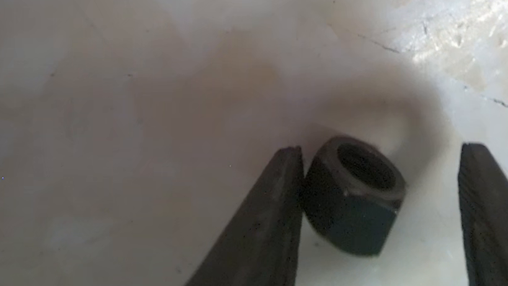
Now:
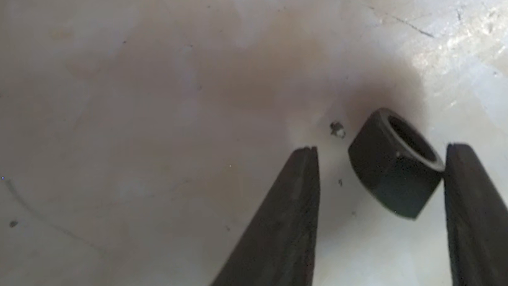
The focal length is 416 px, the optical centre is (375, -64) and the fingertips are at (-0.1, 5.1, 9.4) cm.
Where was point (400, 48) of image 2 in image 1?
[362, 65]
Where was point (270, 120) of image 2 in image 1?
[220, 152]
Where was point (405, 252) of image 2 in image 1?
[374, 280]
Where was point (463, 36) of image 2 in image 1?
[430, 50]
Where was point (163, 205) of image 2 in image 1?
[104, 250]
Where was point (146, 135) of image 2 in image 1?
[81, 175]
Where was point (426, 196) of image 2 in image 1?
[386, 230]
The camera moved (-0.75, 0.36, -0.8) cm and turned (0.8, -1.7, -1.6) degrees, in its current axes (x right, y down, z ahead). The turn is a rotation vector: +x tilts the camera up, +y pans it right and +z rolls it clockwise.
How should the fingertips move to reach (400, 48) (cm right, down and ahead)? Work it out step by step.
In image 1: (362, 65)
Lens distortion: small
Corrected for the turn = (362, 65) rotated by (-0.8, 1.7, 1.6) degrees = (371, 71)
Shift in x = 371 - 400 = -29 px
Pixels from centre = 371 - 375 = -4 px
Depth = (focal length * move right - pixels from centre * move ahead) / shift = (416 * (-0.75) - (-4) * (-0.8)) / (-29) = (-312 - 3.2) / (-29) = -315.2 / (-29) = 10.9 cm
Right of the camera ≈ 0.7 cm
Down from the camera ≈ 2.7 cm
Offset = (right, down, depth) - fingertips = (0.7, 2.7, 10.9) - (-0.1, 5.1, 9.4) = (0.8, -2.4, 1.5) cm
Between the fingers? no
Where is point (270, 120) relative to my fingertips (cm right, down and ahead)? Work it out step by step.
In image 1: (220, 152)
Lens distortion: small
Corrected for the turn = (220, 152) rotated by (-0.8, 1.7, 1.6) degrees = (227, 153)
Shift in x = 227 - 270 = -43 px
Pixels from centre = 227 - 375 = -148 px
Depth = (focal length * move right - pixels from centre * move ahead) / shift = (416 * (-0.75) - (-148) * (-0.8)) / (-43) = (-312 - 118.4) / (-43) = -430.4 / (-43) = 10.0 cm
Right of the camera ≈ -2.5 cm
Down from the camera ≈ 4.1 cm
Offset = (right, down, depth) - fingertips = (-2.5, 4.1, 10.0) - (-0.1, 5.1, 9.4) = (-2.4, -1.0, 0.6) cm
Between the fingers? maybe
